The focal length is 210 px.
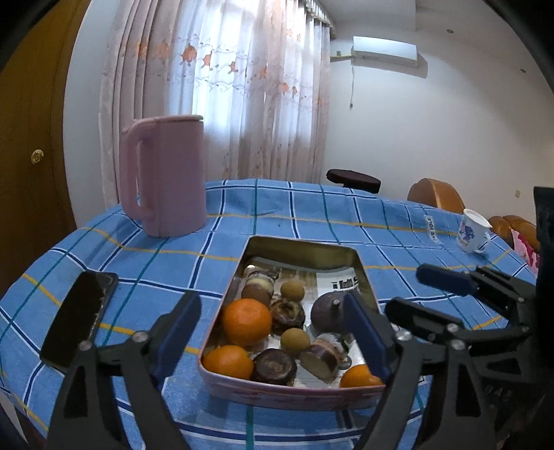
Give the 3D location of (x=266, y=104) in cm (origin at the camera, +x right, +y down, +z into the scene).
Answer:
(-3.0, -95.9, 132.3)

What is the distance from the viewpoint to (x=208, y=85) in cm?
93.1

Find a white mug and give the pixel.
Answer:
(472,230)

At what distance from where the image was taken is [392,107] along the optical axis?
1.868 m

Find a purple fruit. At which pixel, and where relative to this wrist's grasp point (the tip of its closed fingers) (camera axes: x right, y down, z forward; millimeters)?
(327, 312), offset (52, 34, 51)

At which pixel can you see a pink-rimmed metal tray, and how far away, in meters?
(294, 395), 0.112 meters

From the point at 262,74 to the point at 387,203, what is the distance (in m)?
1.252

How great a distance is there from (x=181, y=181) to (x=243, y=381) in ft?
1.045

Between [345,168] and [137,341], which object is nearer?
[137,341]

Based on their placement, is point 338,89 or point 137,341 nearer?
point 137,341

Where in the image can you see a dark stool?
(353, 178)

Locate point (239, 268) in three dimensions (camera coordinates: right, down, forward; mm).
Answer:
(-36, 35, 233)

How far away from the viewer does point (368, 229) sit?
439 mm

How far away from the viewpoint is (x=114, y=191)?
68.5cm

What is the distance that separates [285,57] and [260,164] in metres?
1.017

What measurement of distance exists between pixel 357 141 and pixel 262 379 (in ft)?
8.917

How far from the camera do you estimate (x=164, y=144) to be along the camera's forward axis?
28.5 cm

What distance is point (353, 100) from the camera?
6.809ft

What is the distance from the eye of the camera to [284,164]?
1.819 m

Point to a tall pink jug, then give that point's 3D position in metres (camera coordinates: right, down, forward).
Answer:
(166, 180), at (-0.173, -0.093, 0.313)

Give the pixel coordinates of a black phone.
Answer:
[78,318]

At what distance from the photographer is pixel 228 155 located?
4.050 feet

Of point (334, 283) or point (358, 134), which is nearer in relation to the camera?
point (334, 283)
